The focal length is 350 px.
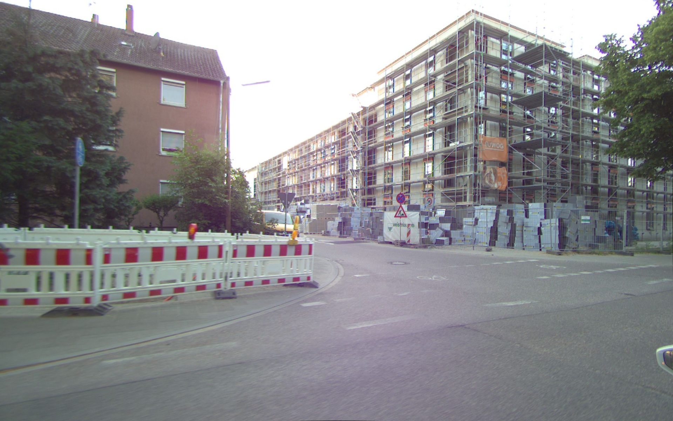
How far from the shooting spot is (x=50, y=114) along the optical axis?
10243 mm

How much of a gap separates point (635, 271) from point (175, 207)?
17.6 metres

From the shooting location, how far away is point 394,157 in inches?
1239

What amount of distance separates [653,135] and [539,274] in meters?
16.1

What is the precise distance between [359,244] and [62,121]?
13775mm

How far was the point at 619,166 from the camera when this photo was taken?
115 ft

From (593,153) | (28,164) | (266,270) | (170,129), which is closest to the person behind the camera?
(266,270)

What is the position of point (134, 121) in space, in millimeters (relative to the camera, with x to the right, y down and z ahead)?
(-11105, -4790, 18723)

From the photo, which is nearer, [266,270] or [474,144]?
[266,270]

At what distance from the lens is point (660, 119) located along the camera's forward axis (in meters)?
16.6

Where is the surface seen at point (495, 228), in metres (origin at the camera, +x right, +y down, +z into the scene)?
(9.56, 0.92, 21.14)

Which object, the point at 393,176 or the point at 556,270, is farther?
the point at 393,176

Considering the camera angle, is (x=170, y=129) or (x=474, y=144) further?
(x=474, y=144)

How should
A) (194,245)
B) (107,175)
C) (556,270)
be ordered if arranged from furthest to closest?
(107,175) > (556,270) > (194,245)

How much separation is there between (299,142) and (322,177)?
9.90 metres

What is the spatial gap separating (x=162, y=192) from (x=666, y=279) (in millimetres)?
18274

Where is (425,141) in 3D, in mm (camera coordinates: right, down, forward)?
(6855, -5480, 27434)

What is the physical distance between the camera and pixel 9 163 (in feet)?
28.1

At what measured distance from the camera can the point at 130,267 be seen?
588cm

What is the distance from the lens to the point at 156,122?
63.1 ft

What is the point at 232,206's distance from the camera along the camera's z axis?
15689 mm

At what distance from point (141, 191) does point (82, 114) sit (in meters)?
9.83

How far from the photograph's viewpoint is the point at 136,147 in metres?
18.8
